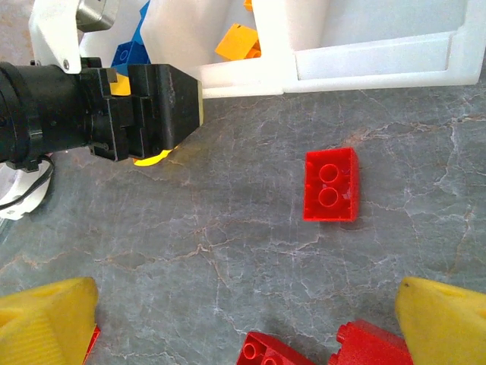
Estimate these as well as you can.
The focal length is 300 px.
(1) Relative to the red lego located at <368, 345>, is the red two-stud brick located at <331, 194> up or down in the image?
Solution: up
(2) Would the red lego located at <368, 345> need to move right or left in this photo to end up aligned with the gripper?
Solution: left
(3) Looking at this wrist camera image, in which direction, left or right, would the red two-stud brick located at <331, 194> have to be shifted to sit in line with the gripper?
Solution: left
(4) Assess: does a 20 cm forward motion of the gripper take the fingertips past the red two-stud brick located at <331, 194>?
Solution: yes
